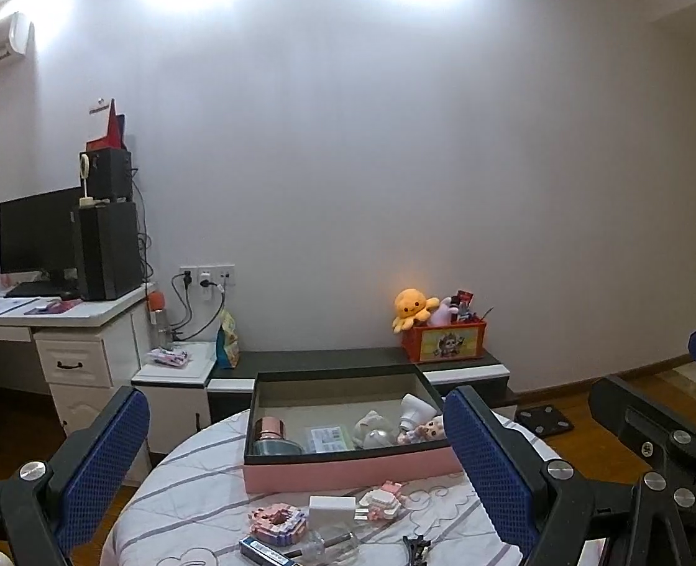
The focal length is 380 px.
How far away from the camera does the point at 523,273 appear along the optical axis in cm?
172.1

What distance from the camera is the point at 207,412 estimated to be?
126.6 centimetres

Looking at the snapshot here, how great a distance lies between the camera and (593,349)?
1871 mm

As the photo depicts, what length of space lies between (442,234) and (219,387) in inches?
43.61

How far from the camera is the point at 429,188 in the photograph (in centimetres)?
159.3

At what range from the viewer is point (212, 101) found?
141.7 centimetres

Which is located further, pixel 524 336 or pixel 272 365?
pixel 524 336

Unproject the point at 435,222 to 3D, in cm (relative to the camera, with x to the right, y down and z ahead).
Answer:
(38.3, -25.7, 162.4)

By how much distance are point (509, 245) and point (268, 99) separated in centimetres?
125.5

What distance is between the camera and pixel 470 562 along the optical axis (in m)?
0.290

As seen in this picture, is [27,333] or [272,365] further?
[272,365]

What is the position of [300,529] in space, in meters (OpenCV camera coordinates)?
(-0.040, 0.252, 0.332)

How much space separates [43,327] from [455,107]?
6.130ft

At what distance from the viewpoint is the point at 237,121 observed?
4.746ft

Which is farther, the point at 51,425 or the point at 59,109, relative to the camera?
the point at 51,425

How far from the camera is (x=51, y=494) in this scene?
0.180ft

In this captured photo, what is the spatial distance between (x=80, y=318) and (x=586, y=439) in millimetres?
2151

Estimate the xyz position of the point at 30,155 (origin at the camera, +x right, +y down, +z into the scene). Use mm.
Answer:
(-1537, -648, 1329)

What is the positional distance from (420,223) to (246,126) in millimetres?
839

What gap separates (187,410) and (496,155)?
168.3 cm

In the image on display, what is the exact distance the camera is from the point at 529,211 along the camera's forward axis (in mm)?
1669
